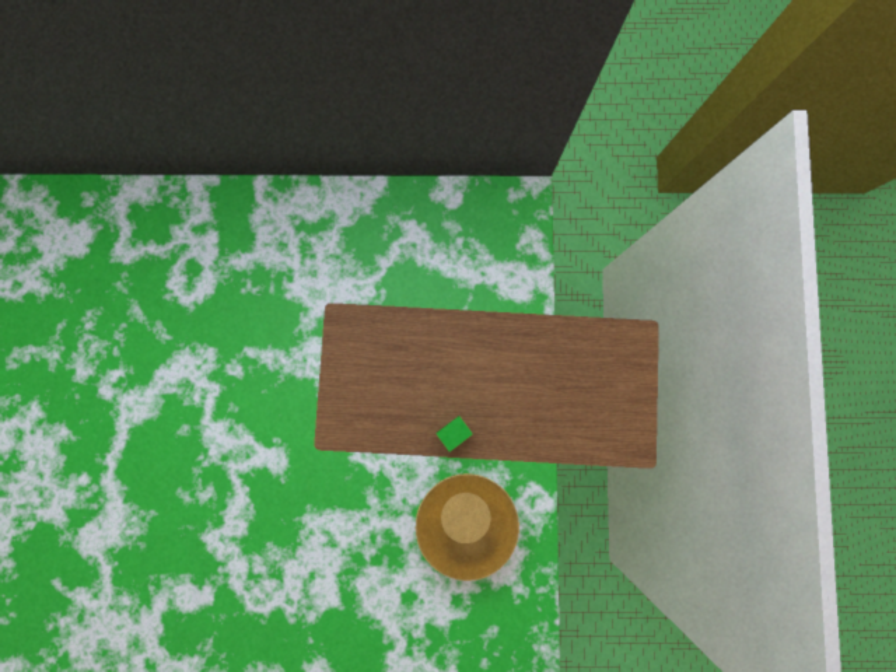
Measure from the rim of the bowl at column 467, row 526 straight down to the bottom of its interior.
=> 7.7 centimeters
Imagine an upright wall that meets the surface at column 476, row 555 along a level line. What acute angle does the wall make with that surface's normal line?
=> 50 degrees
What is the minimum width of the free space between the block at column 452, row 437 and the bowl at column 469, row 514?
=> 4.1 centimeters
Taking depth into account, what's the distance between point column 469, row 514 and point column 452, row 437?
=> 15.0 centimeters
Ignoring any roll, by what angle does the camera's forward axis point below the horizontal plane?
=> 84 degrees
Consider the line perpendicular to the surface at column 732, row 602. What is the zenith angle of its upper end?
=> 90 degrees
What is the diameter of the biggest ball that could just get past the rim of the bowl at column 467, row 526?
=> 17.1 centimeters
